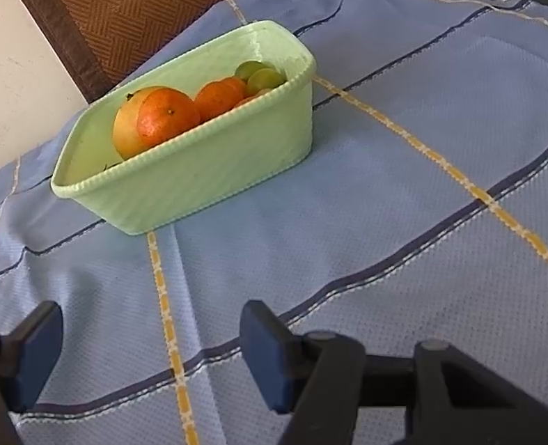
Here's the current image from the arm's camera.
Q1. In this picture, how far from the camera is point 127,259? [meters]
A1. About 0.296 meters

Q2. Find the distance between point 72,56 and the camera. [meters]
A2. About 0.515 meters

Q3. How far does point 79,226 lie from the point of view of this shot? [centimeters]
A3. About 35.1 centimeters

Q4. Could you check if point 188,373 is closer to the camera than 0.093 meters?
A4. No

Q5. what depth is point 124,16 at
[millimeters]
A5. About 510 millimeters

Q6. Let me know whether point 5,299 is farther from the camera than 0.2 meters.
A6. Yes

